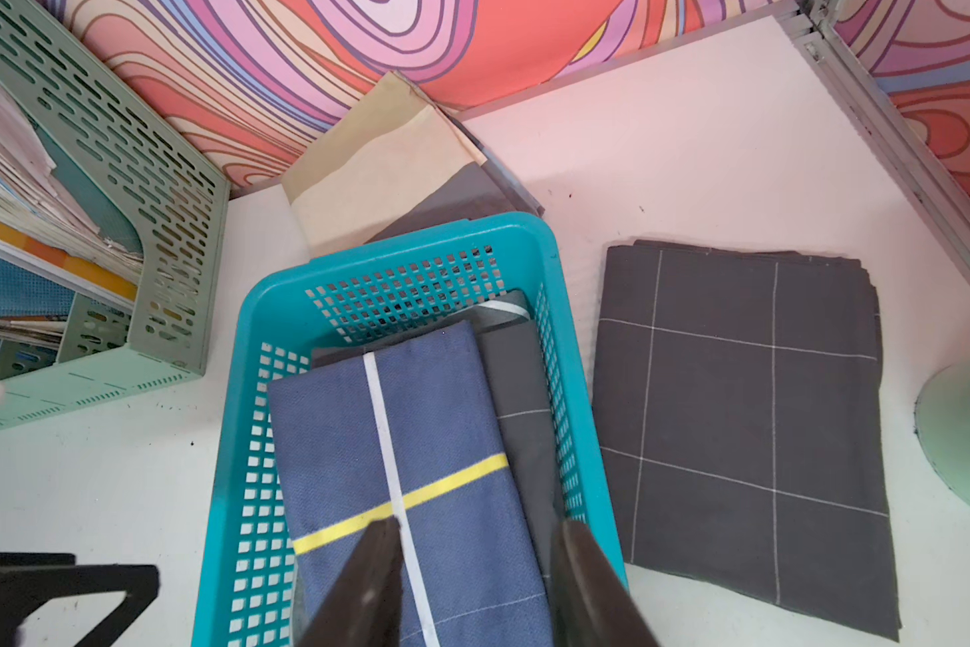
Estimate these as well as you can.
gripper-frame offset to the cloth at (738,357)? right by 0.203 metres; down by 0.118 metres; forward by 0.241 metres
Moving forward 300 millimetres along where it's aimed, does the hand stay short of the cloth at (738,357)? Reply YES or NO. NO
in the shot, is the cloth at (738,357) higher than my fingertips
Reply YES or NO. YES
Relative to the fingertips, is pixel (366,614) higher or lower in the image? lower
